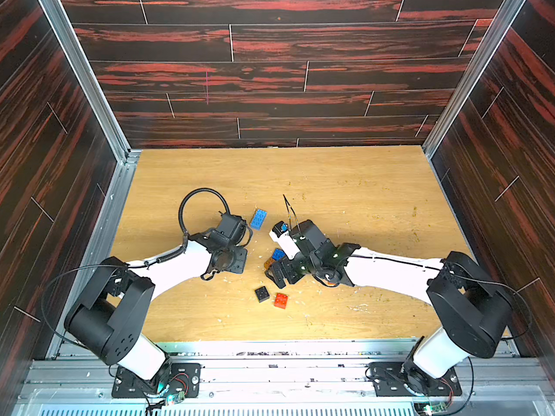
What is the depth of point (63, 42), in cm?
88.4
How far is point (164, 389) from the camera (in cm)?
72.7
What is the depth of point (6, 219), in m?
0.704
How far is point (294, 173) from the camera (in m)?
1.179
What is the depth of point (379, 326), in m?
0.836
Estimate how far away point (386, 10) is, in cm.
83.8
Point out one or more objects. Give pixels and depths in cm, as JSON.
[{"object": "black lego brick", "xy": [261, 293], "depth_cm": 87.1}, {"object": "red orange lego brick", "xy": [280, 301], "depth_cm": 85.7}, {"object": "aluminium front rail frame", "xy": [240, 377], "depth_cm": 76.9}]
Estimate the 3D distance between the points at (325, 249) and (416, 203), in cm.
55.2
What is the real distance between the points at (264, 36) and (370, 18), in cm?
28.8
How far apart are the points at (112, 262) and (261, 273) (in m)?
0.515
